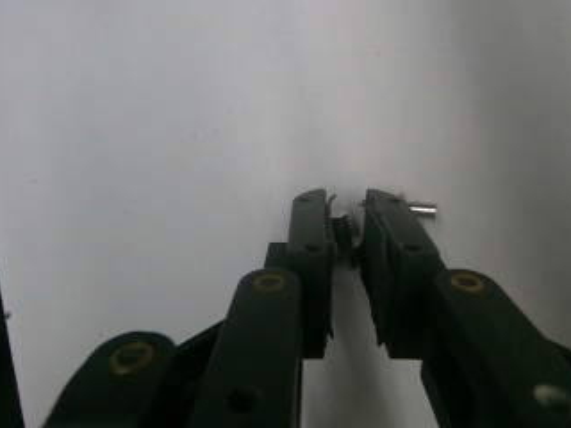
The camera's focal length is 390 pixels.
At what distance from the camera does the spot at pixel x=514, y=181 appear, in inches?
4.2 inches

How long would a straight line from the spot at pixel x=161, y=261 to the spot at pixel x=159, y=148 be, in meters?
0.034 meters

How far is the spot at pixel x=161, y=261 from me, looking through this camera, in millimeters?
118 millimeters

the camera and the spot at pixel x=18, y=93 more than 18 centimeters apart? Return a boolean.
false

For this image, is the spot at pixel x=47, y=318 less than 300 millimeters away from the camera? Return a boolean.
true

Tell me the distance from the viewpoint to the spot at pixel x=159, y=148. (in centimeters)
12.1 centimeters

